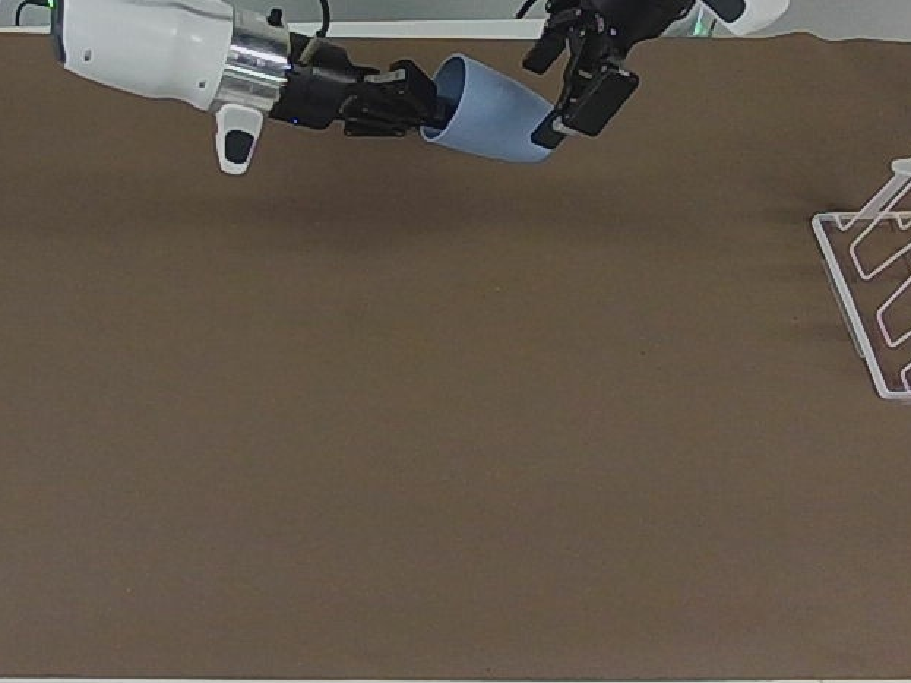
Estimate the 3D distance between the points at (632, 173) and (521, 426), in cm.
37.1
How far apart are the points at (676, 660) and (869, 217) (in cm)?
56.0
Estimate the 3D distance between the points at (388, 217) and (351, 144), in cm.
12.2
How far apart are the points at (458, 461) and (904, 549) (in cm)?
42.7
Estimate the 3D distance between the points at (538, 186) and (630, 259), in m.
0.142
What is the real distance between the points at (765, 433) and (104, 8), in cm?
74.9
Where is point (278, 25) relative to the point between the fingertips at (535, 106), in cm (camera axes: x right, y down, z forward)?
-21.2, -6.1, -3.1
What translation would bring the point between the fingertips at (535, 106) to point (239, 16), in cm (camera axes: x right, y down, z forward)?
-24.1, -6.4, -4.8
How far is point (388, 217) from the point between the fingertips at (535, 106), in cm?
35.0
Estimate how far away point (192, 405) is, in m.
0.924
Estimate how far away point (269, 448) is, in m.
0.899
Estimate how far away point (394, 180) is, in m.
1.101
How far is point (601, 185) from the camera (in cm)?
110.3
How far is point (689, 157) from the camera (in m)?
1.120
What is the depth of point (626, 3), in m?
0.634
